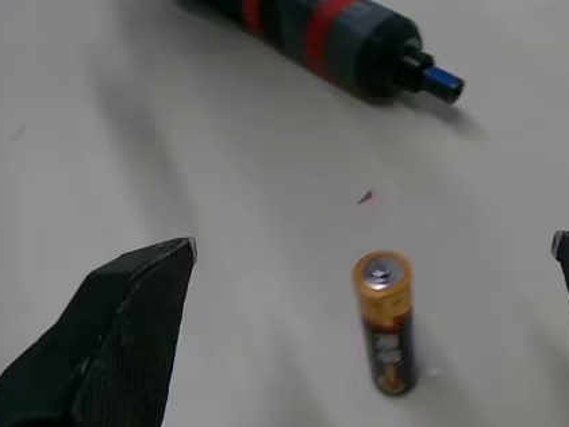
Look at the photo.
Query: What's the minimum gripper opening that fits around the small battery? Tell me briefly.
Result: Around 12mm, I'd say.
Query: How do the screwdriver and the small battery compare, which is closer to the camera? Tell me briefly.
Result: The small battery is closer to the camera.
